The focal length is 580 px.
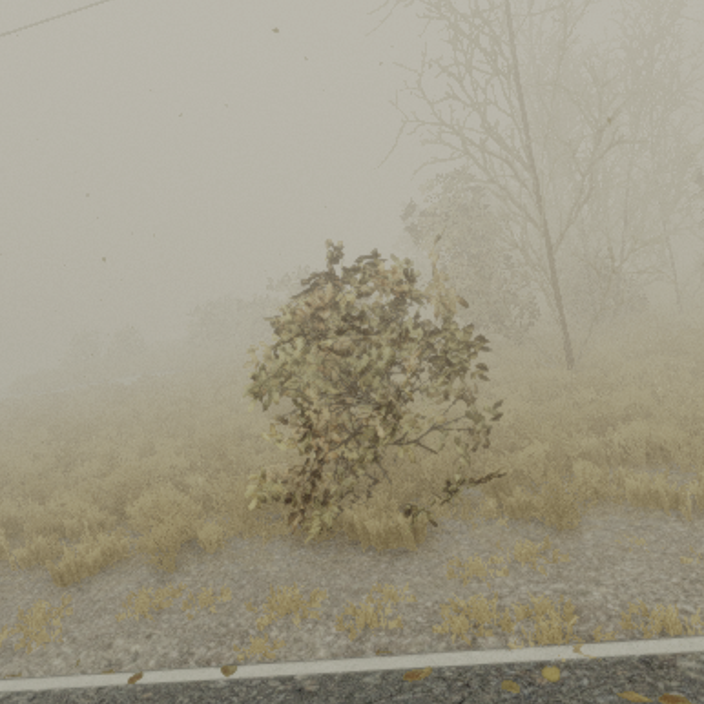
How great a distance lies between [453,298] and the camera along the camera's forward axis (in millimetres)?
6634

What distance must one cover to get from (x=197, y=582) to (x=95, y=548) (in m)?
1.64

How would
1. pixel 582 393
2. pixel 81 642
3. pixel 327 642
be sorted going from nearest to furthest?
pixel 327 642 < pixel 81 642 < pixel 582 393

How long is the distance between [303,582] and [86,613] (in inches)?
92.3

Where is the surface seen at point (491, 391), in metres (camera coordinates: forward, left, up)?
(12.02, -2.65, -0.78)

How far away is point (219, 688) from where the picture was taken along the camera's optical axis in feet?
14.0

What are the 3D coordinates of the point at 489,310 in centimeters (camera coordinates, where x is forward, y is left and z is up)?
(1619, -353, 109)

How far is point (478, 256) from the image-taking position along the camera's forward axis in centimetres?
1674

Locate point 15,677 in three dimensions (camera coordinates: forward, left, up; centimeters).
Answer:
(480, 296, -286)

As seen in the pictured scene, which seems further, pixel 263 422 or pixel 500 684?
pixel 263 422

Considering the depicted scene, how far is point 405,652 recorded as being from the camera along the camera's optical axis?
4631mm

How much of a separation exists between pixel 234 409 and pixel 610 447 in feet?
31.4

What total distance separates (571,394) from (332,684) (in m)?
7.68

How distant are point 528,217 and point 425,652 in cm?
954

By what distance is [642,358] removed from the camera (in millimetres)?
13053

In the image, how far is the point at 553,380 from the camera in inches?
479

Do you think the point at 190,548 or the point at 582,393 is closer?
the point at 190,548

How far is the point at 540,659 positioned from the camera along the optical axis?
423 cm

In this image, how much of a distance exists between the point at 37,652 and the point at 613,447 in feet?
24.0

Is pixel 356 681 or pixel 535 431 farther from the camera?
pixel 535 431

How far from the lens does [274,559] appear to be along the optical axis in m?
6.56

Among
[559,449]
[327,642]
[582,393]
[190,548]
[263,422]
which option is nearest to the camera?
[327,642]
